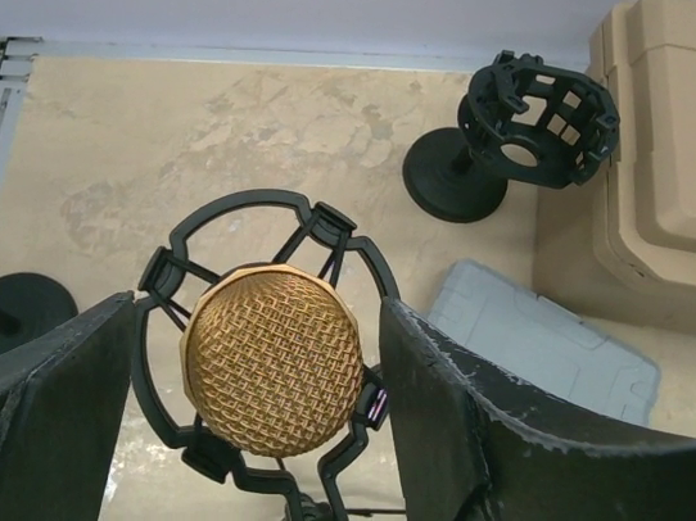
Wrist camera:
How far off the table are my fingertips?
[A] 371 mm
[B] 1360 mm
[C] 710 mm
A

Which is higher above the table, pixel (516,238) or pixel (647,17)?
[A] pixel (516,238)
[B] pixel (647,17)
B

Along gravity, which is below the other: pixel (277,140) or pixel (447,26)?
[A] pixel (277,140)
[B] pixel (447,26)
A

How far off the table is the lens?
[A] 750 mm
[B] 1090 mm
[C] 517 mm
C

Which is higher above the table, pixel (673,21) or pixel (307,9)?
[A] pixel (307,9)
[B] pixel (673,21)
B

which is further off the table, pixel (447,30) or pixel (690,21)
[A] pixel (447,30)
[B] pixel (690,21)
B

